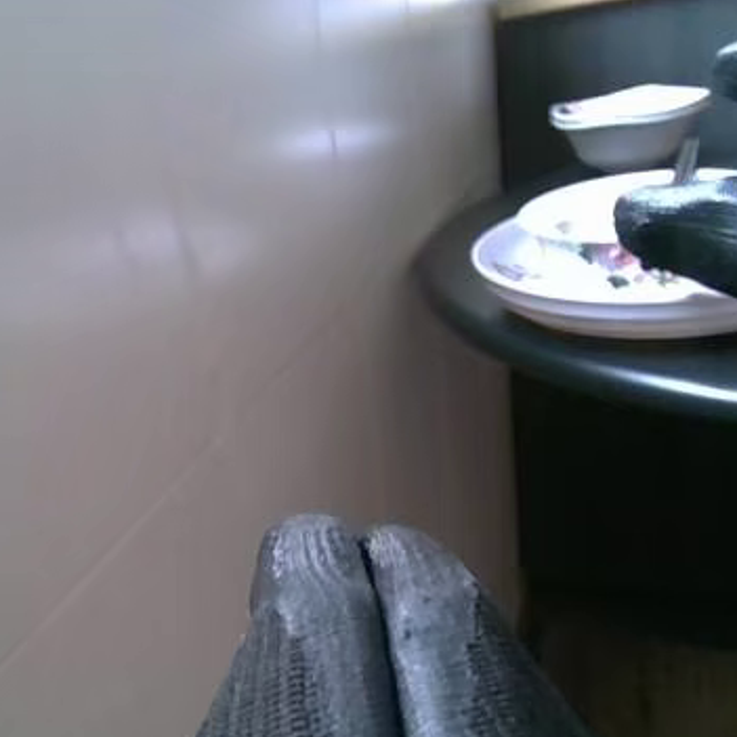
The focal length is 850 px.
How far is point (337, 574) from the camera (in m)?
0.08
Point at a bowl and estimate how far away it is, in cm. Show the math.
Position in the image: (620, 131)
Opposite edges: (572, 142), (697, 114)
Apparent size = sqrt((697 - 572)**2 + (142 - 114)**2) = 128 px
Real size ~ 10.9 cm
Depth = focal length * real size / apparent size = 850 * 10.9 / 128 = 72.4 cm
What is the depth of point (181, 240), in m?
0.38
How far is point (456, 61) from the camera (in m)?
0.78
